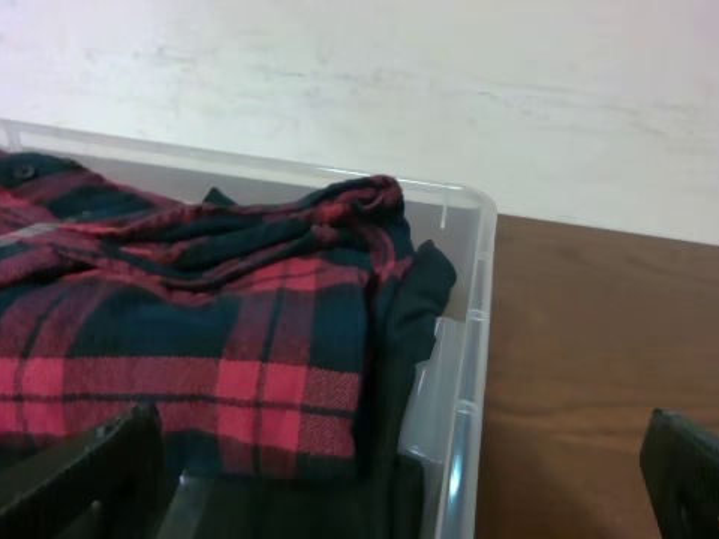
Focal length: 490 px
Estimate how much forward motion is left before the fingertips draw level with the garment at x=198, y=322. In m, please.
0.077 meters.
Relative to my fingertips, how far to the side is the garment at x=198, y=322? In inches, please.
2.9 inches left.
